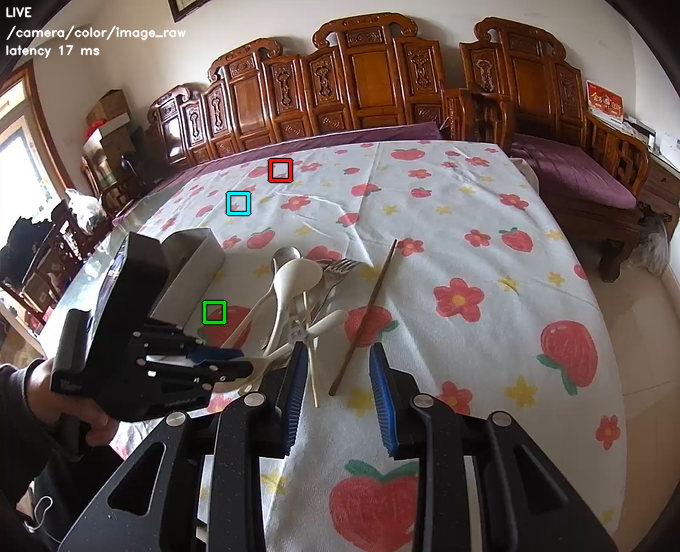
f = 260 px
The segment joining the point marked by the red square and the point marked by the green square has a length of 17.0 inches.
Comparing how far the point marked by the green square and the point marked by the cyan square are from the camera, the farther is the point marked by the cyan square.
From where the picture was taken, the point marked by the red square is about 23.5 inches away.
